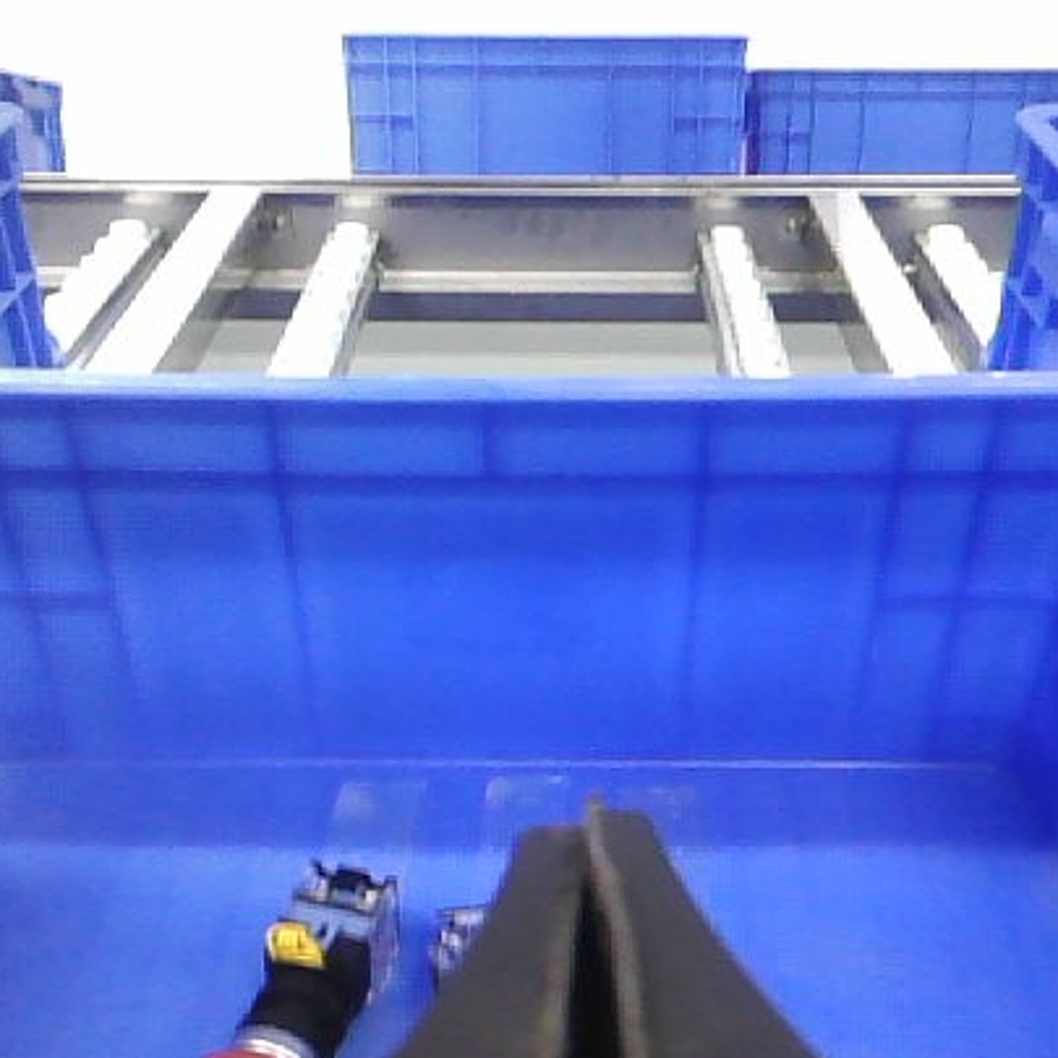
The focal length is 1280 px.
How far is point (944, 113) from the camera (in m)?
1.592
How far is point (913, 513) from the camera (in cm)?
42.3
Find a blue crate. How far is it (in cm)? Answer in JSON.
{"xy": [440, 105], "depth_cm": 131.0}
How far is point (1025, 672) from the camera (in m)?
0.459
